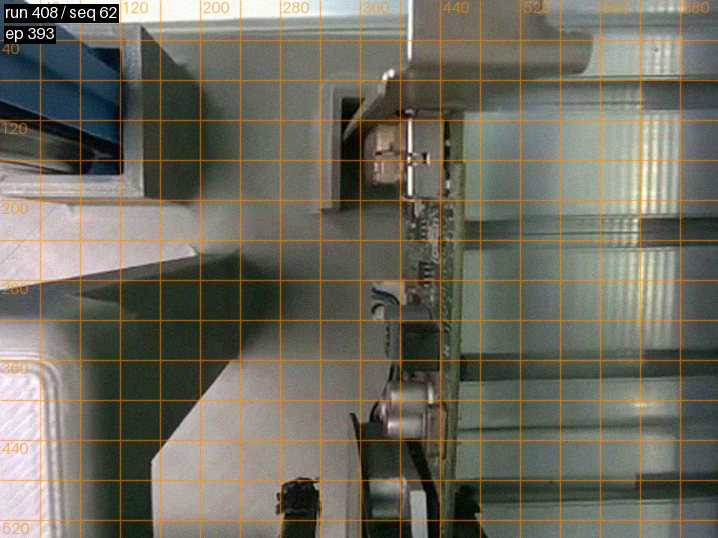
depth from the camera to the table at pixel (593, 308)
The depth of the table at pixel (593, 308) is 197mm.

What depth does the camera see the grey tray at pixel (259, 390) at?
The camera sees the grey tray at pixel (259, 390) at a depth of 191mm.

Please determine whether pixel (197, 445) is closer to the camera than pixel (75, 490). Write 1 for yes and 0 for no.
0

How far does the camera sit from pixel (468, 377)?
Pixel (468, 377) lies at roughly 198mm from the camera.

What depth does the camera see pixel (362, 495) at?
Looking through the camera, pixel (362, 495) is about 124mm away.

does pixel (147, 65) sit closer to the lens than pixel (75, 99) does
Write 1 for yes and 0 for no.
0

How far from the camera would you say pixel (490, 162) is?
Pixel (490, 162) is at a depth of 193mm.

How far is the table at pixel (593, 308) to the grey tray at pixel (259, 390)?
The actual distance between the table at pixel (593, 308) and the grey tray at pixel (259, 390) is close to 103mm.

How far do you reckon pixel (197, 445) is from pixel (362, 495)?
Measured point to point, pixel (197, 445) and pixel (362, 495) are 84mm apart.

